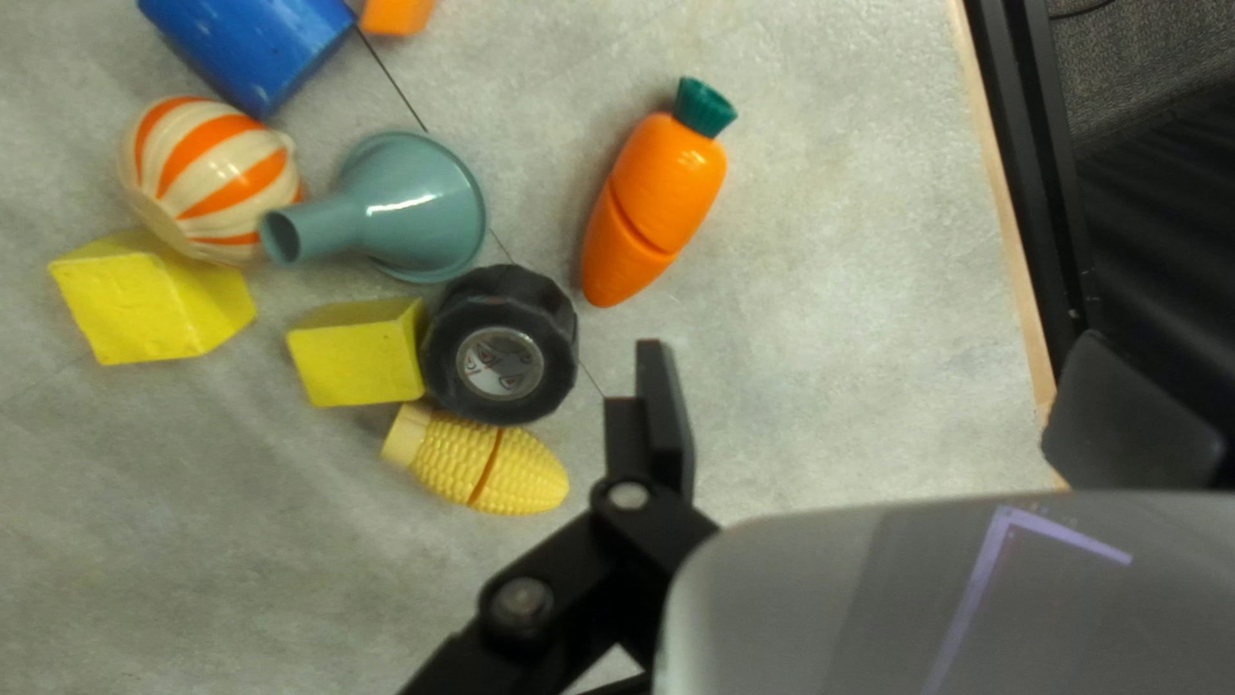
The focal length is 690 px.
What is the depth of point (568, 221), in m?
0.25
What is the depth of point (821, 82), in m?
0.23
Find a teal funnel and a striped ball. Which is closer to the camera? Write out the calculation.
Teal funnel: at (411, 207), depth ~ 22.1 cm
Striped ball: at (211, 180), depth ~ 19.3 cm
Depths: 19.3 < 22.1
Answer: striped ball
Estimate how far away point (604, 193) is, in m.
0.22
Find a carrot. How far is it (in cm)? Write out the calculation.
Location: (655, 194)
Opposite edges: (596, 305), (714, 90)
Apparent size = sqrt((714 - 596)**2 + (305 - 90)**2) = 245 px
Physical size ~ 8.0 cm
Depth = focal length * physical size / apparent size = 690 * 8.0 / 245 = 22.5 cm
